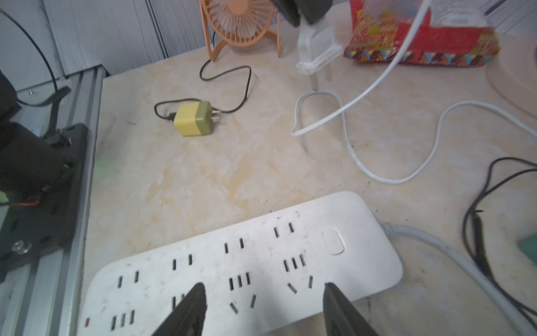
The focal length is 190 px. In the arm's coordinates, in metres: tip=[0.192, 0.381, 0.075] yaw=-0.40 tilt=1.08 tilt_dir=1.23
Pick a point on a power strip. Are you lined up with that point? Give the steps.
Power strip: at (247, 255)
Where the gripper would land if lowered straight down: (273, 291)
Offset right in the image ≈ -0.020 m
Offset up in the image ≈ 0.022 m
Image right, in the arm's axes = (cos(yaw), sin(yaw)) = (cos(-0.40), sin(-0.40)) = (0.921, -0.389)
Image up, in the arm's axes = (-sin(yaw), cos(yaw)) = (0.389, 0.921)
Move = offset right × image right + offset up × image up = -0.020 × (0.921, -0.389) + 0.022 × (0.389, 0.921) = (-0.010, 0.028) m
Goal = tip + move = (0.192, 0.381) + (-0.010, 0.028) = (0.182, 0.409) m
Distance to move = √((-0.010)² + 0.028²) = 0.030 m
Lined up (within 0.02 m)? 0.030 ≥ 0.02, so no
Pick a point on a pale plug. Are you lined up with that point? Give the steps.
Pale plug: at (316, 49)
Where the gripper would land if lowered straight down: (273, 291)
Offset right in the image ≈ 0.035 m
Offset up in the image ≈ 0.110 m
Image right, in the arm's axes = (cos(yaw), sin(yaw)) = (cos(-0.40), sin(-0.40)) = (0.921, -0.389)
Image up, in the arm's axes = (-sin(yaw), cos(yaw)) = (0.389, 0.921)
Move = offset right × image right + offset up × image up = 0.035 × (0.921, -0.389) + 0.110 × (0.389, 0.921) = (0.075, 0.088) m
Goal = tip + move = (0.192, 0.381) + (0.075, 0.088) = (0.267, 0.469) m
Distance to move = √(0.075² + 0.088²) = 0.116 m
Lined up (within 0.02 m)? 0.116 ≥ 0.02, so no
